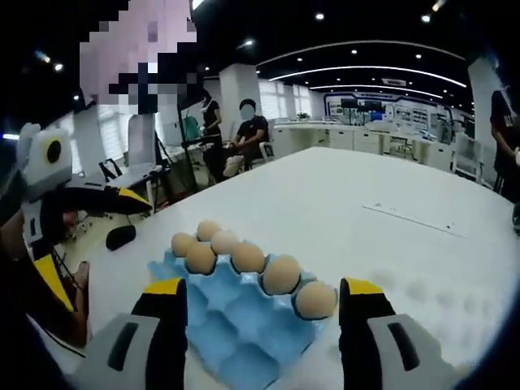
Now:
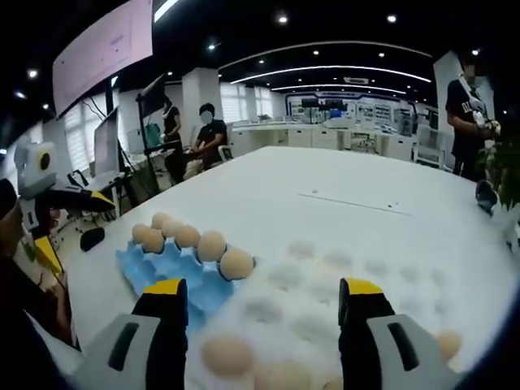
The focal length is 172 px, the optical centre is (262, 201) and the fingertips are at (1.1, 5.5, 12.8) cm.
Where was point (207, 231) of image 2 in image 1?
[269, 251]
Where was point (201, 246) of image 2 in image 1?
[266, 270]
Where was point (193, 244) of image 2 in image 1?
[256, 268]
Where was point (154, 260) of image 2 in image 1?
[203, 284]
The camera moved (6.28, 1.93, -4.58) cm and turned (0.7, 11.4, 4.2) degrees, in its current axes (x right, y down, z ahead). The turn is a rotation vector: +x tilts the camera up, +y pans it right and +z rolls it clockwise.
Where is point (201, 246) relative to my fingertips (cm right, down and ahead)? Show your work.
In image 1: (266, 270)
Lens distortion: too large to triangulate
Depth ≈ 22.1 cm
Right of the camera ≈ -8.6 cm
Down from the camera ≈ 6.3 cm
Offset = (right, down, depth) − fingertips = (-8.6, 6.3, 22.1) − (1.1, 5.5, 12.8) = (-9.7, 0.8, 9.3) cm
Is that point where the fingertips would close? no
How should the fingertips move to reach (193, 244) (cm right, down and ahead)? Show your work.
In image 1: (256, 268)
Lens distortion: too large to triangulate
Depth ≈ 23.5 cm
Right of the camera ≈ -10.3 cm
Down from the camera ≈ 6.5 cm
Offset = (right, down, depth) − fingertips = (-10.3, 6.5, 23.5) − (1.1, 5.5, 12.8) = (-11.4, 1.0, 10.7) cm
Is that point where the fingertips would close? no
